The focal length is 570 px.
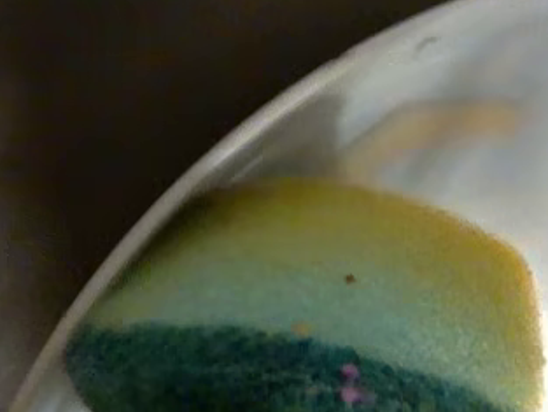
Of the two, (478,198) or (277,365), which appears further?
(478,198)

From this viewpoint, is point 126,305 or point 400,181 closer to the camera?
point 126,305

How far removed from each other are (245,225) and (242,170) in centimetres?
1.2

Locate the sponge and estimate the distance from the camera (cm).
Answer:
[326,346], 6.6 cm

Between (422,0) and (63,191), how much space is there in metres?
0.060

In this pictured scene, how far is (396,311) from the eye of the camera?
70 millimetres

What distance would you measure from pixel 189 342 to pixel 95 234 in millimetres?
24

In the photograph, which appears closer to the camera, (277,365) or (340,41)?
(277,365)

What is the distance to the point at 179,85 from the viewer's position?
0.263 ft

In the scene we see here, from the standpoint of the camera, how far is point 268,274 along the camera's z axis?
71mm

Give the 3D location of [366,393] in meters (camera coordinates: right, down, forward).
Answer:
(0.011, 0.022, 0.065)

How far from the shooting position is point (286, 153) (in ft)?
0.286

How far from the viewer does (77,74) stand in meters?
0.075

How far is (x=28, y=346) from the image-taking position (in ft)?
0.272

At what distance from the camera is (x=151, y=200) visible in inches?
3.26

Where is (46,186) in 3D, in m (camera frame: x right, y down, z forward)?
(-0.031, -0.003, 0.078)

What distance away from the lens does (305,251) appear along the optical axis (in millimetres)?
73

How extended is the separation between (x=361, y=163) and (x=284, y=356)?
3.8 centimetres
